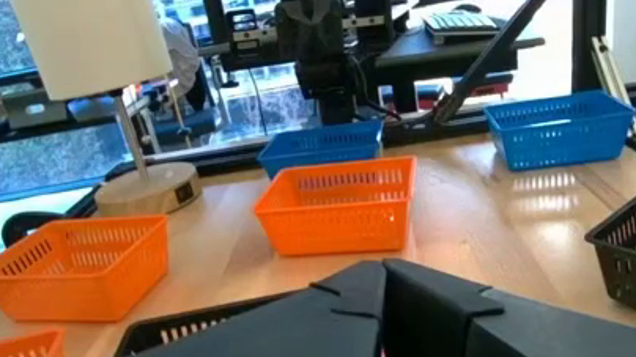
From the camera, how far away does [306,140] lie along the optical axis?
717 mm

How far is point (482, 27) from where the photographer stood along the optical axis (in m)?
1.125

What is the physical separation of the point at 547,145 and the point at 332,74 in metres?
0.297

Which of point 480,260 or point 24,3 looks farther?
point 24,3

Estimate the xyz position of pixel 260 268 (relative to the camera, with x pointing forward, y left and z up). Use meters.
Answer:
(0.524, 0.059, -0.092)

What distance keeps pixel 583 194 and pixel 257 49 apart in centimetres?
40.3

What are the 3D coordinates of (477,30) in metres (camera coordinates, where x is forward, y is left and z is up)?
(1.125, -0.354, 0.327)

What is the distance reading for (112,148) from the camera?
298.7cm

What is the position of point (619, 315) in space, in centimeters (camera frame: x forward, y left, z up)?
(35.6, -21.8, -9.9)

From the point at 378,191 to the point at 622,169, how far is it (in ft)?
0.940

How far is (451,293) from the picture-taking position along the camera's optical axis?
2.97 inches

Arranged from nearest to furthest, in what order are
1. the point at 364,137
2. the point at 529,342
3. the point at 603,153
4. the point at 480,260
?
the point at 529,342, the point at 480,260, the point at 603,153, the point at 364,137

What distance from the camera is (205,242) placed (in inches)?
23.96

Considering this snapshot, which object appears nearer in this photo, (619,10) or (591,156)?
(591,156)

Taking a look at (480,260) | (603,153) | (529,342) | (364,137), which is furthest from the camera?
(364,137)

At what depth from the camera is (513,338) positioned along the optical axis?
58 mm

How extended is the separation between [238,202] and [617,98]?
1.700ft

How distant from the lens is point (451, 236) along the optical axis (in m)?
0.510

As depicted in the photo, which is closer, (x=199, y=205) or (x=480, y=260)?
(x=480, y=260)

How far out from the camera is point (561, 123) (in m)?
0.600

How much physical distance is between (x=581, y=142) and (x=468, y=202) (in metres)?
0.165

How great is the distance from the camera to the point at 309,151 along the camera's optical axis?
708 millimetres

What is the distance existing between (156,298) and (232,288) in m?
0.077
